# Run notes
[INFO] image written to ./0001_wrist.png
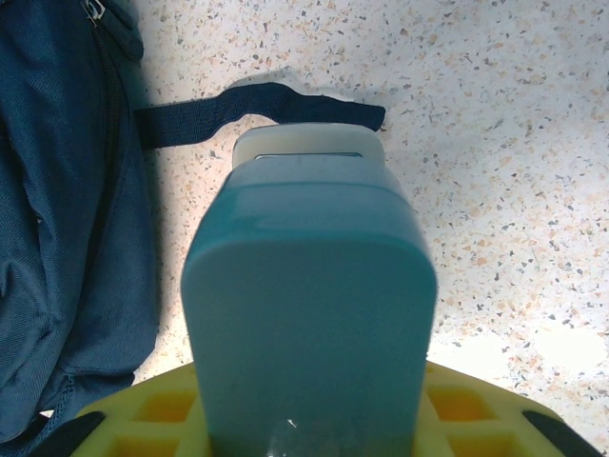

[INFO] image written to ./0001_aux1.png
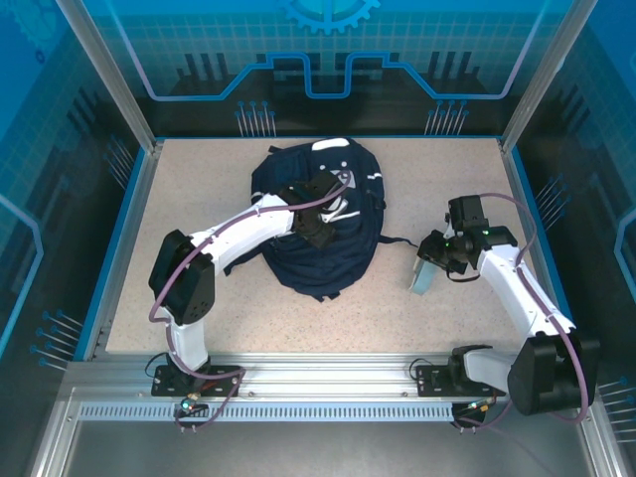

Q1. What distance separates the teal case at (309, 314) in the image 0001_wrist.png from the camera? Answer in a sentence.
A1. The teal case at (309, 314) in the image 0001_wrist.png has a depth from the camera of 0.048 m.

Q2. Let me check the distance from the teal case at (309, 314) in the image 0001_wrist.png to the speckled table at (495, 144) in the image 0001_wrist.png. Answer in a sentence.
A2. The distance separating the teal case at (309, 314) in the image 0001_wrist.png and the speckled table at (495, 144) in the image 0001_wrist.png is roughly 0.155 m.

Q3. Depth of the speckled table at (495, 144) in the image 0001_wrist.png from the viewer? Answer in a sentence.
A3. The speckled table at (495, 144) in the image 0001_wrist.png sits 0.167 m from the camera.

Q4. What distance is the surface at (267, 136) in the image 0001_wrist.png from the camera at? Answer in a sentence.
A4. Seen from the camera, the surface at (267, 136) in the image 0001_wrist.png lies at a depth of 0.084 m.

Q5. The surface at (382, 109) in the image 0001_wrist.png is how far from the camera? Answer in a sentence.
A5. The range from the camera to the surface at (382, 109) in the image 0001_wrist.png is 0.180 m.

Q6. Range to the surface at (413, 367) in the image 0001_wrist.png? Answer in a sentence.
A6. The scene depth at the surface at (413, 367) in the image 0001_wrist.png is 0.050 m.

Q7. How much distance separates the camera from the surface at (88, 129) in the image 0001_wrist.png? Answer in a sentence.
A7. The surface at (88, 129) in the image 0001_wrist.png has a depth from the camera of 0.188 m.

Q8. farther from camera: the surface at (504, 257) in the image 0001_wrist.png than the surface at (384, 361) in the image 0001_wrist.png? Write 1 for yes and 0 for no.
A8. 1

